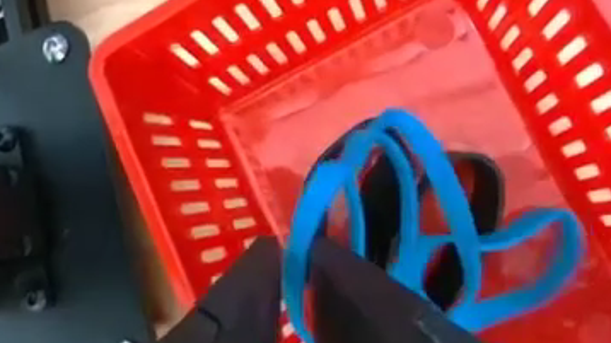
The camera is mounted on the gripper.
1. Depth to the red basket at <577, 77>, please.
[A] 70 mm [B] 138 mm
B
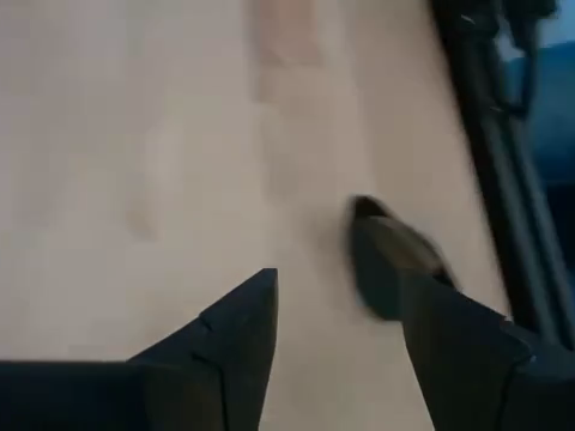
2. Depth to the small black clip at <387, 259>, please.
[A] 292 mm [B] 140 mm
B
